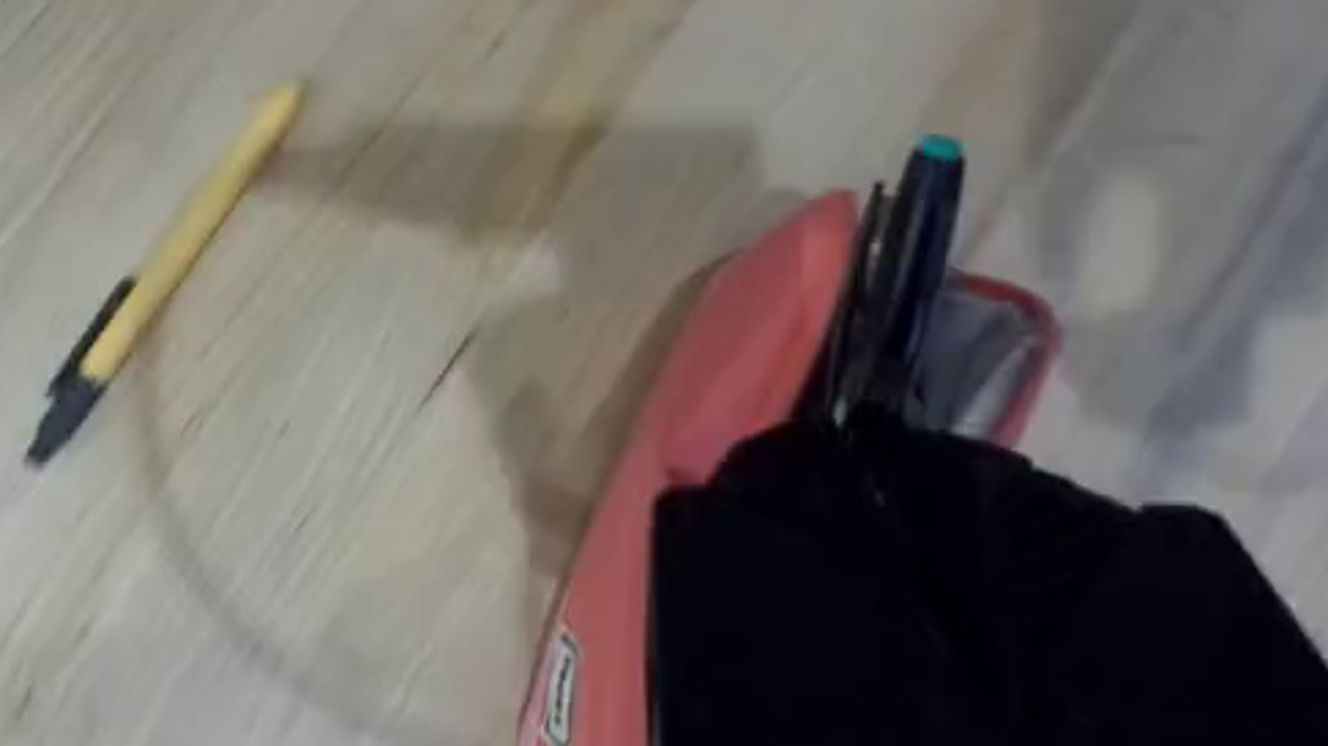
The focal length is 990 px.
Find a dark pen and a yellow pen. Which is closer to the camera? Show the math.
Dark pen: pixel (911, 258), depth ≈ 18.8 cm
Yellow pen: pixel (162, 280), depth ≈ 32.3 cm
Compare the depths: 18.8 < 32.3
Closer: dark pen
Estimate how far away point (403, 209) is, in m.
0.338
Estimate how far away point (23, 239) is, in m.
0.323
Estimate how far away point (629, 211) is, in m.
0.348
